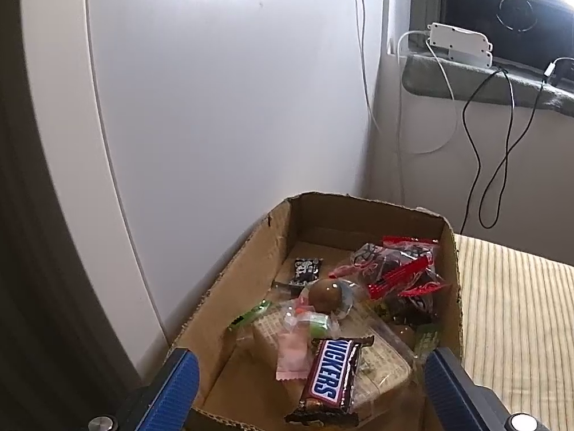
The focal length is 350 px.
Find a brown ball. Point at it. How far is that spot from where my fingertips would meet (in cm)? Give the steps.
Where the fingertips would meet: pixel (310, 349), depth ≈ 13.1 cm
Brown ball: pixel (326, 294), depth ≈ 25.3 cm
Ahead = object depth − fingertip depth = 25.3 − 13.1 = 12.2 cm
Right of the fingertips ≈ 1.1 cm
Down from the fingertips ≈ -0.8 cm
Distance = √(ahead² + right² + down²) = √(12.2² + 1.1² + (-0.8)²) = 12.3 cm
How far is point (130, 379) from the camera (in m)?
0.20
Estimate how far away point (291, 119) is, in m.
0.35
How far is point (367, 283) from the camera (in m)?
0.26
